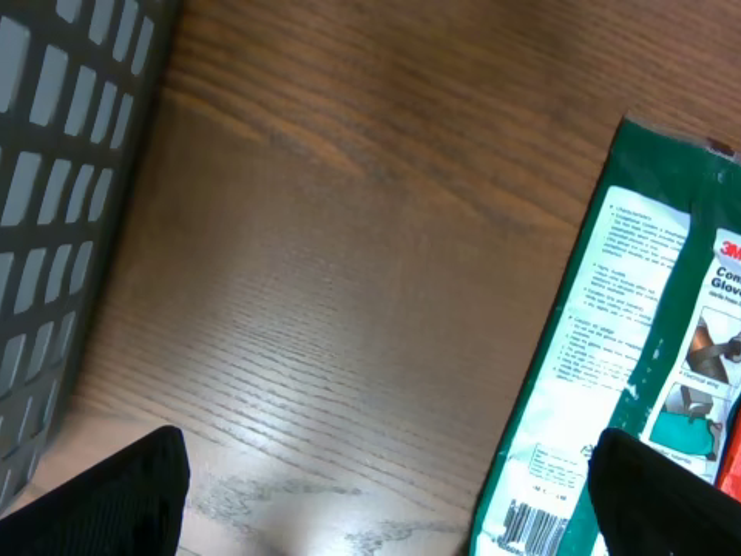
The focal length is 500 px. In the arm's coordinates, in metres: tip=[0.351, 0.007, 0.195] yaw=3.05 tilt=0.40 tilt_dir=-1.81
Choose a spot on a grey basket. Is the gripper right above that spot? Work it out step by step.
Grey basket: pixel (22, 84)
Spot straight below the gripper: (362, 312)
Gap right in the picture ≈ -0.108 m
Gap up in the picture ≈ 0.090 m
Picture right, in the arm's axes = (cos(yaw), sin(yaw)) = (cos(3.05), sin(3.05)) = (-0.996, 0.091)
Picture up, in the arm's axes = (-sin(yaw), cos(yaw)) = (-0.091, -0.996)
Move = gap right × picture right + gap up × picture up = -0.108 × (-0.996, 0.091) + 0.090 × (-0.091, -0.996) = (0.099, -0.099) m
Target = tip + move = (0.351, 0.007) + (0.099, -0.099) = (0.450, -0.092) m
Distance to move = √(0.099² + (-0.099)²) = 0.140 m
Lined up (within 0.02 m)? 0.140 ≥ 0.02, so no
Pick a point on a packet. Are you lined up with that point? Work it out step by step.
Packet: pixel (684, 264)
Spot straight below the gripper: (362, 312)
Gap right in the picture ≈ 0.187 m
Gap up in the picture ≈ 0.030 m
Picture right, in the arm's axes = (cos(yaw), sin(yaw)) = (cos(3.05), sin(3.05)) = (-0.996, 0.091)
Picture up, in the arm's axes = (-sin(yaw), cos(yaw)) = (-0.091, -0.996)
Move = gap right × picture right + gap up × picture up = 0.187 × (-0.996, 0.091) + 0.030 × (-0.091, -0.996) = (-0.189, -0.013) m
Target = tip + move = (0.351, 0.007) + (-0.189, -0.013) = (0.162, -0.006) m
Distance to move = √((-0.189)² + (-0.013)²) = 0.189 m
Lined up (within 0.02 m)? 0.189 ≥ 0.02, so no
